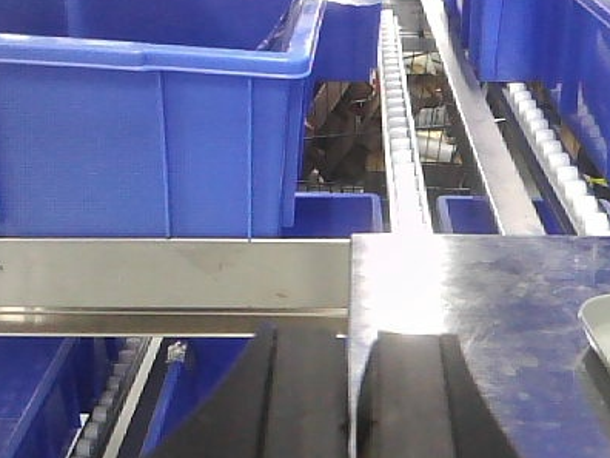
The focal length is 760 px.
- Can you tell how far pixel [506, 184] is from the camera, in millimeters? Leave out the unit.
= 652
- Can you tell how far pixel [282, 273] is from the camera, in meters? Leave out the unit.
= 0.600
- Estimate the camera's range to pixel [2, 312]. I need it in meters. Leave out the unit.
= 0.637
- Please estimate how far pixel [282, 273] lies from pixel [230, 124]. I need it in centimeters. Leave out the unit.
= 12.7
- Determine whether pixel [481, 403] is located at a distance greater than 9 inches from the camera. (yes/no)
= no
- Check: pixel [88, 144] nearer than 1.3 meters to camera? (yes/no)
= yes
